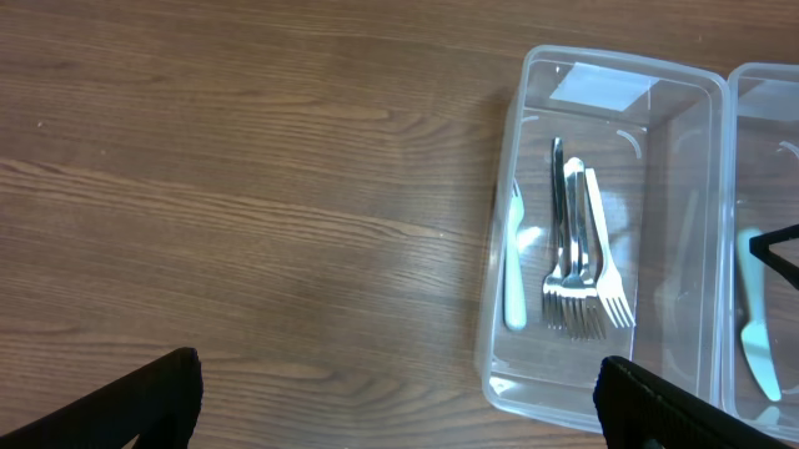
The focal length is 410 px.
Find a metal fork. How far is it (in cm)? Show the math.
Location: (578, 291)
Endpoints: (564, 167), (585, 337)
Size in pixels = √((585 - 564)² + (337 - 167)²) = 171 px
Real size ≈ 18.0 cm
Depth = focal length × real size / size in pixels = 410 × 18.0 / 171 = 43.2 cm
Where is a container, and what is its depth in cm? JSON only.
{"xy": [633, 110], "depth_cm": 42.6}
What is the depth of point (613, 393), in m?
0.088
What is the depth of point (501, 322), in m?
0.416
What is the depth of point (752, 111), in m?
0.421
